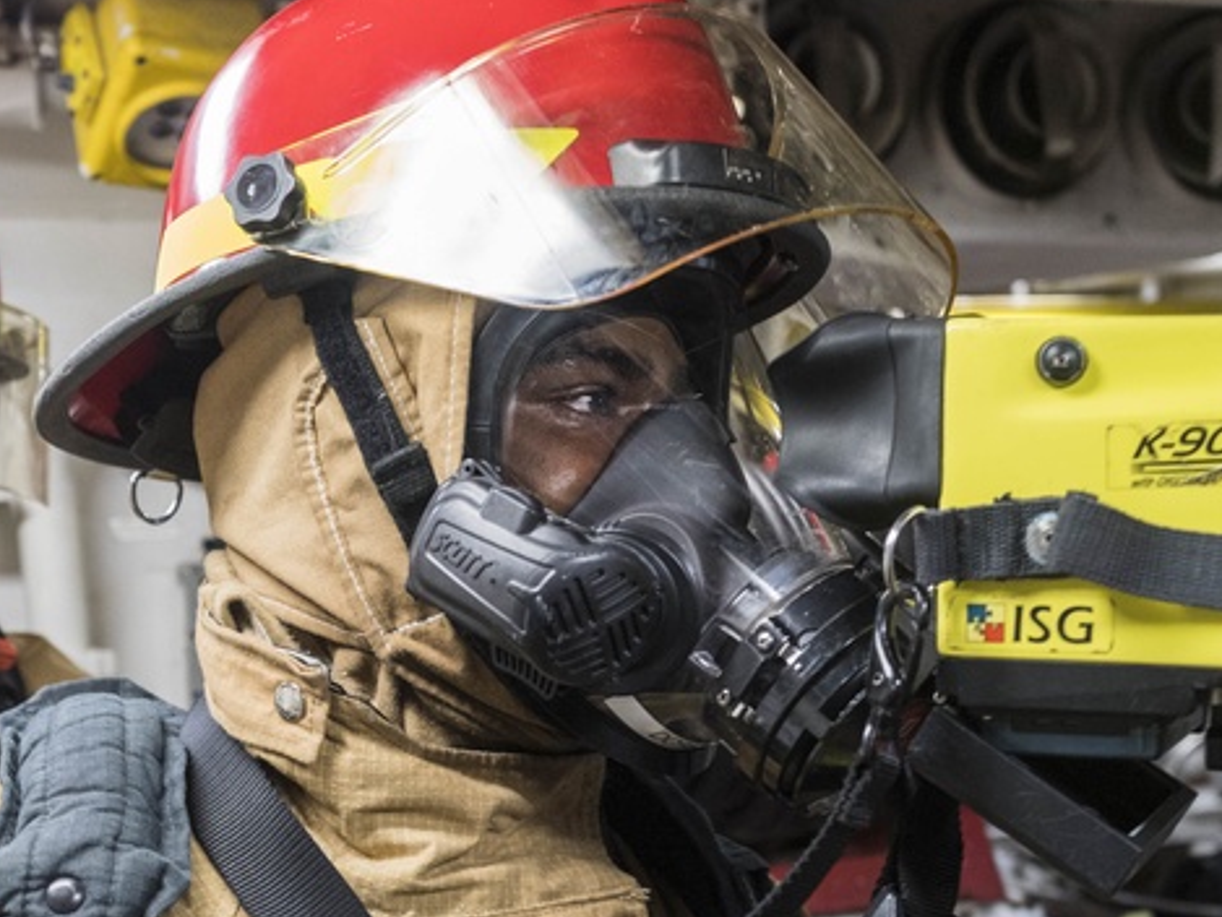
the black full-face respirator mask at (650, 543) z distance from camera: 944mm
